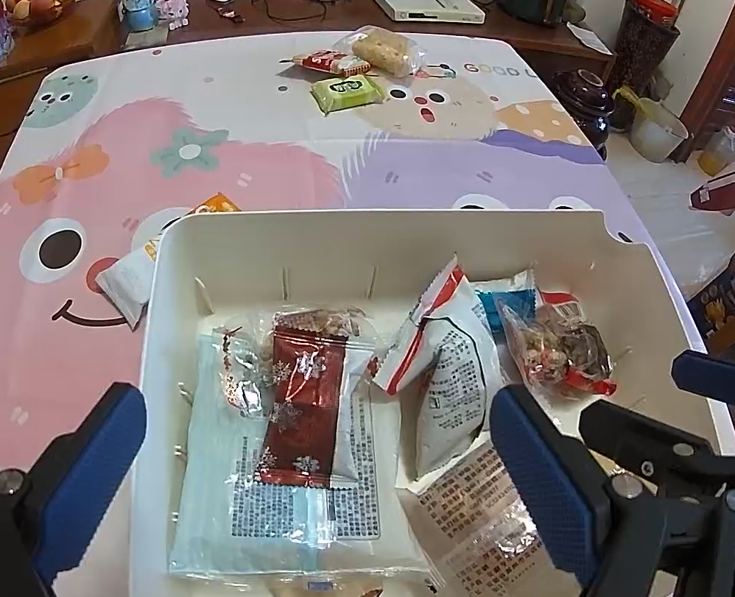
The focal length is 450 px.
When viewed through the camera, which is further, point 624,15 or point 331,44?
point 624,15

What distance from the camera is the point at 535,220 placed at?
27.4cm

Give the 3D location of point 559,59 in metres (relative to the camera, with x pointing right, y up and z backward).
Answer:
(0.709, 0.821, -1.346)

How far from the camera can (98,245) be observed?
12.67 inches

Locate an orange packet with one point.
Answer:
[213, 207]

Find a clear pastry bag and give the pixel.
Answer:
(384, 51)

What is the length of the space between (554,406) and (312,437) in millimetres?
177

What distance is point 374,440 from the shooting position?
233 mm

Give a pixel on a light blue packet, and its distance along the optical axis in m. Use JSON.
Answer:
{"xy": [242, 503], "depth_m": 0.203}

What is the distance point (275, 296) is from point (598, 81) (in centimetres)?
143.7

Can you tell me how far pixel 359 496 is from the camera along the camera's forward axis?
0.216 metres

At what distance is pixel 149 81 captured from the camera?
1.454ft

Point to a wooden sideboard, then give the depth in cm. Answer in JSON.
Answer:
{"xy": [58, 40], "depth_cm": 83.0}

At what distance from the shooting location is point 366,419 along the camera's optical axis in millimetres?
236

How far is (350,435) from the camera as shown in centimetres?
22.8

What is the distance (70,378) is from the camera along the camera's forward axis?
26.4 centimetres

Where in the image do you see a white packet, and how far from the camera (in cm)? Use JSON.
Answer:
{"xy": [126, 283], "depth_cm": 28.8}

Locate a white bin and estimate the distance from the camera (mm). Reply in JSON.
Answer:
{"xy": [389, 220], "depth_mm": 256}

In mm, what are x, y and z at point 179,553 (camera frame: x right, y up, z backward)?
(-89, -130, -186)

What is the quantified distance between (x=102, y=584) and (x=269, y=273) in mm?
229

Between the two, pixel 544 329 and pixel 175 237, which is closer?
pixel 175 237

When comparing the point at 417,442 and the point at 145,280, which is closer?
the point at 417,442

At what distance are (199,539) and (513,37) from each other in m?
1.545
